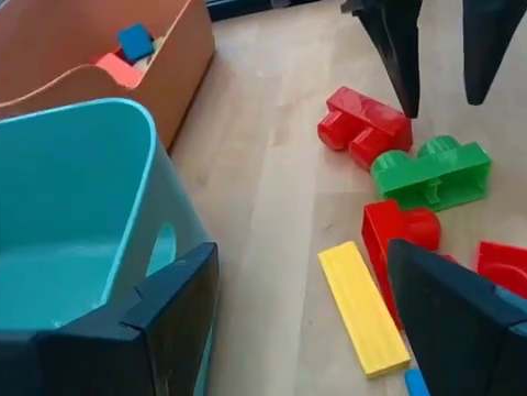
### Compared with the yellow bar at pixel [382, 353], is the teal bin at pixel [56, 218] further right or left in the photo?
left

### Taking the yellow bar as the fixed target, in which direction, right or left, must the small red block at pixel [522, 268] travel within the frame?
left

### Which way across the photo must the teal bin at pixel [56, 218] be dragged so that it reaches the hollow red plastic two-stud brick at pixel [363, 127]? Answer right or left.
right

